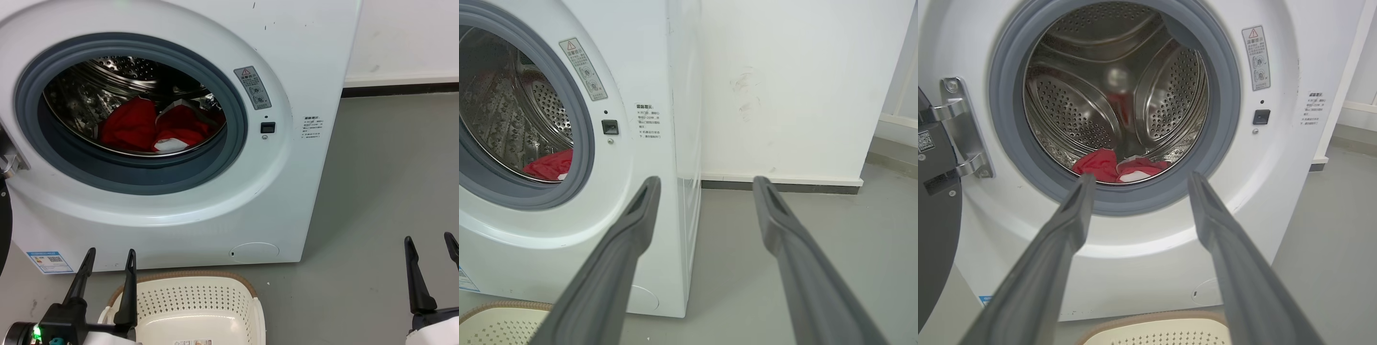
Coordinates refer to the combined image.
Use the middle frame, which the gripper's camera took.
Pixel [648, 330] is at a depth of 55.5cm.
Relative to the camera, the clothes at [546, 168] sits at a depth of 61.1cm.
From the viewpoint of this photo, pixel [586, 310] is 6.0cm away.
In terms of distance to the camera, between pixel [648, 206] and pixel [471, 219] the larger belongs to pixel [471, 219].
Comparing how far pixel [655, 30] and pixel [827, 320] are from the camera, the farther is pixel [655, 30].
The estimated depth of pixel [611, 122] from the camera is 35.5cm.
